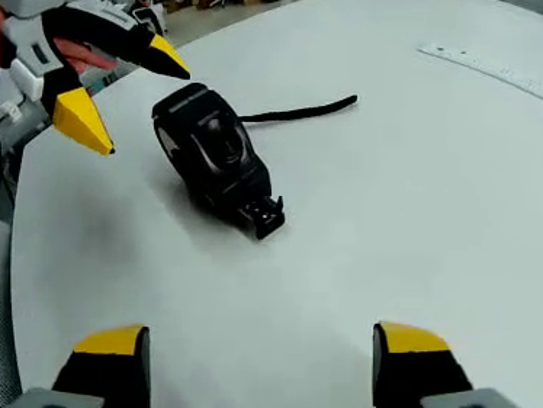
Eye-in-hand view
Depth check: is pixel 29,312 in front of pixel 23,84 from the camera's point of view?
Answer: no
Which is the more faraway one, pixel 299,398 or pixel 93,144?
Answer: pixel 93,144
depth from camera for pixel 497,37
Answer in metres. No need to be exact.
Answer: roughly 0.37m
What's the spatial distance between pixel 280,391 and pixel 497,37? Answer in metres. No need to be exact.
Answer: roughly 0.60m
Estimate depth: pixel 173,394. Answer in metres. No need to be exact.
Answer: roughly 0.14m
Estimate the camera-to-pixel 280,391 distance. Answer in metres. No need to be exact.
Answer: roughly 0.14m
